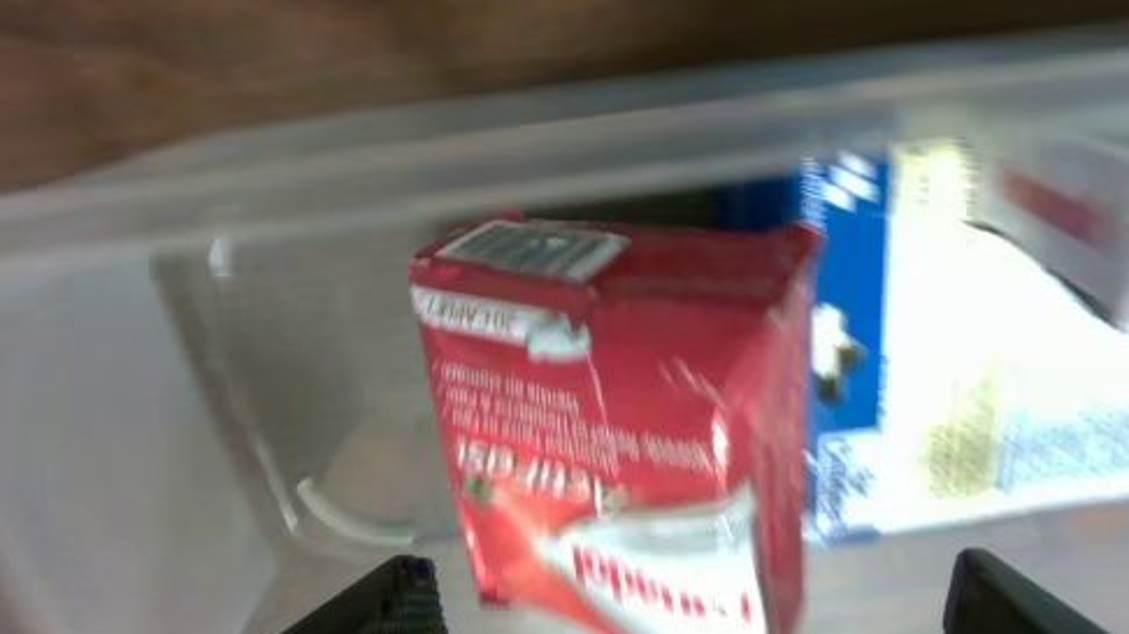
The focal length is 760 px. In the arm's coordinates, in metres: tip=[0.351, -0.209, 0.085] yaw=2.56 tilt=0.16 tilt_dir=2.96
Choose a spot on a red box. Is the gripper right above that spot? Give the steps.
Red box: at (614, 335)
Going straight down, the gripper lands at: (640, 453)
Gap right in the image ≈ -0.004 m
Gap up in the image ≈ 0.020 m
Image right, in the arm's axes = (cos(yaw), sin(yaw)) = (cos(2.56), sin(2.56)) = (-0.836, 0.549)
Image up, in the arm's axes = (-sin(yaw), cos(yaw)) = (-0.549, -0.836)
Move = gap right × image right + gap up × image up = -0.004 × (-0.836, 0.549) + 0.020 × (-0.549, -0.836) = (-0.008, -0.019) m
Target = tip + move = (0.351, -0.209) + (-0.008, -0.019) = (0.343, -0.228) m
Length of the move = √((-0.008)² + (-0.019)²) = 0.021 m
Lined up (within 0.02 m)? 0.021 ≥ 0.02, so no
